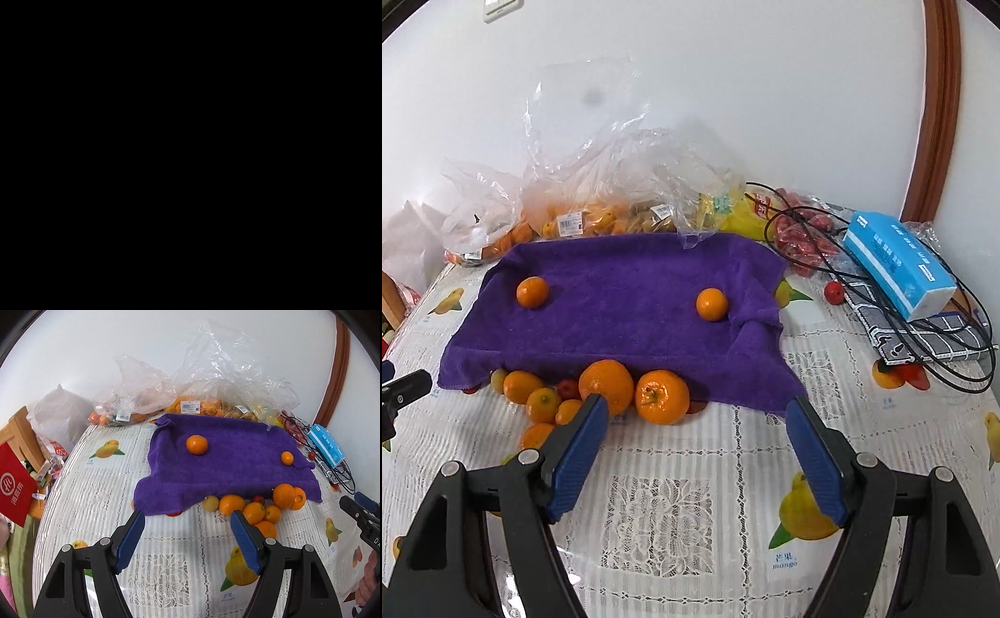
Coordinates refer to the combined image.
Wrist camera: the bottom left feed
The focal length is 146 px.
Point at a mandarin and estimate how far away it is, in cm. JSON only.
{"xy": [197, 445], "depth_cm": 27.1}
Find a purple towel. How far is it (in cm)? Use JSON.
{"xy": [226, 470], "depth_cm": 26.8}
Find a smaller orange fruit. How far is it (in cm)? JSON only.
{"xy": [287, 458], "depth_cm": 28.0}
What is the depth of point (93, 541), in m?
0.168
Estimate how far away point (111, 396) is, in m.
0.287
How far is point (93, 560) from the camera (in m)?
0.053
